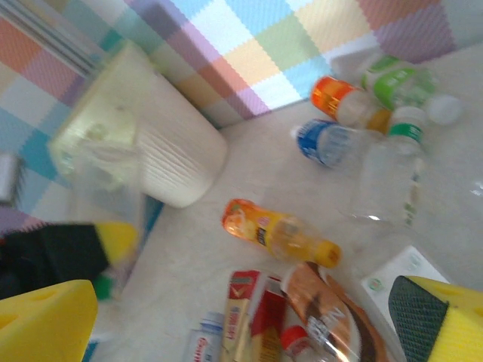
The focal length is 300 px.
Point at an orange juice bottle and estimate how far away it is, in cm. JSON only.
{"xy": [289, 237], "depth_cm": 39.0}
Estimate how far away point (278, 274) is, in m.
0.422
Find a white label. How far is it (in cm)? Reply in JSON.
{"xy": [410, 262], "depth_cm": 26.7}
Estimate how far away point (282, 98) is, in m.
0.633
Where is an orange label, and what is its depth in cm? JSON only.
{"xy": [329, 90], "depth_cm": 46.5}
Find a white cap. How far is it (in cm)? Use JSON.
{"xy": [443, 108], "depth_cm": 34.2}
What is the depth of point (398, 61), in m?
0.408
